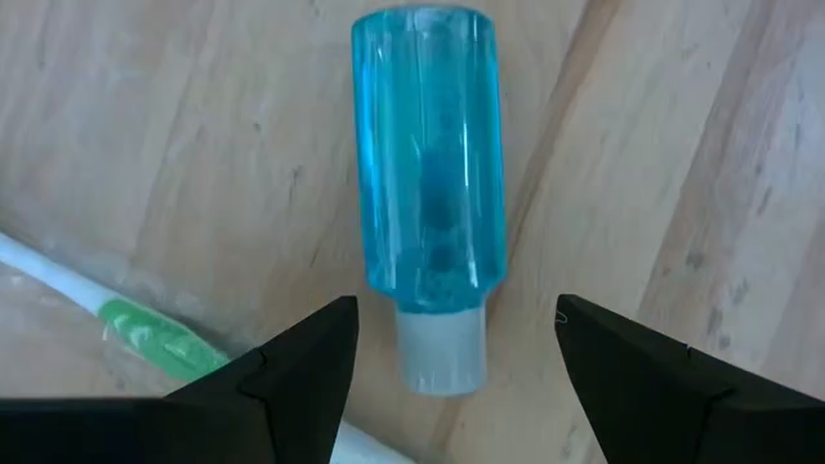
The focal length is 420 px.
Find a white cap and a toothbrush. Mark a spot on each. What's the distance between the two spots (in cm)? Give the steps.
White cap: at (442, 346), depth ≈ 9.8 cm
Toothbrush: at (159, 337), depth ≈ 10.7 cm
Difference in the image plane ≈ 7.3 cm
Depth difference = 10.7 − 9.8 = 0.9 cm
Straight-line distance = √(difference in the image plane² + depth difference²) = √(7.3² + 0.9²) = 7.4 cm
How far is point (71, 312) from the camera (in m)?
0.107
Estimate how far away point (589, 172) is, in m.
0.119
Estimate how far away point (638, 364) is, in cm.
7.2
